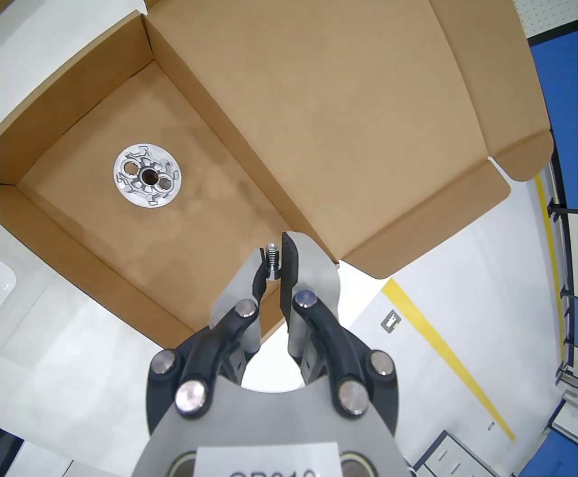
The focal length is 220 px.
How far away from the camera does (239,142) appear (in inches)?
8.97

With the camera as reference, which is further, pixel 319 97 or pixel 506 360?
pixel 506 360

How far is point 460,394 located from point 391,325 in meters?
1.117

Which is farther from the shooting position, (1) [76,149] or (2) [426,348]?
(2) [426,348]

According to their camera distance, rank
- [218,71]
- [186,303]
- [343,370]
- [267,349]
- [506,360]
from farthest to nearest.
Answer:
[506,360] → [267,349] → [186,303] → [218,71] → [343,370]

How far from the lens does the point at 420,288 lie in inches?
46.24

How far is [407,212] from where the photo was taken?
25.1cm

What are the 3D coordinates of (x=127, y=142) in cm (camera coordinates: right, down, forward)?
(-17.7, -9.8, 23.3)

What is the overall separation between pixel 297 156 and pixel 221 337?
18.9cm

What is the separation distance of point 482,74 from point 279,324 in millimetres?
333

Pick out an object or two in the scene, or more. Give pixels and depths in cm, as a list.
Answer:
- small threaded bolt [271,260]: 11.6 cm
- flanged disc [147,175]: 19.9 cm

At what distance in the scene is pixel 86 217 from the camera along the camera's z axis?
232 millimetres

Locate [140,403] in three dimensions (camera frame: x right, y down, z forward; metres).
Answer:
(-0.204, 0.241, 0.286)

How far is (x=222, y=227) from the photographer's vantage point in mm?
282

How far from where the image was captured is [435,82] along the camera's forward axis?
0.199 meters

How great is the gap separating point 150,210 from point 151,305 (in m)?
0.116

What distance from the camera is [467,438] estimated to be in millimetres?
1730

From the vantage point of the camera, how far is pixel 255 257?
11.2 cm
